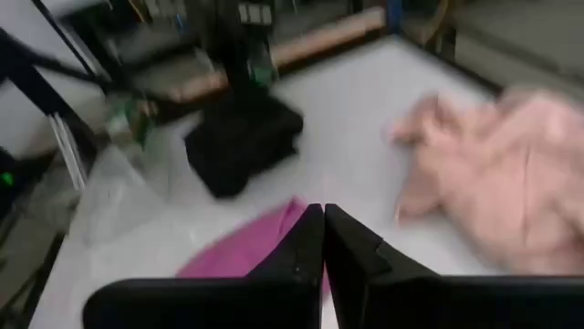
What distance is point (277, 56) from the camera at?
Options: 39.6cm | 76.0cm | 10.8cm | 20.7cm
Answer: 76.0cm
Quick one: depth of point (185, 212)?
Options: 16.3cm | 76.7cm | 45.7cm | 27.3cm
Answer: 45.7cm
Relative to point (307, 262), how far back does point (160, 227) sit?
Options: 18.7cm | 9.0cm | 38.5cm
Answer: 38.5cm
Depth to point (173, 270), please.
Options: 38.6cm | 21.2cm
Answer: 38.6cm
How much extra depth does point (235, 209) have over point (207, 299)?
Options: 39.8cm | 70.6cm
Answer: 39.8cm
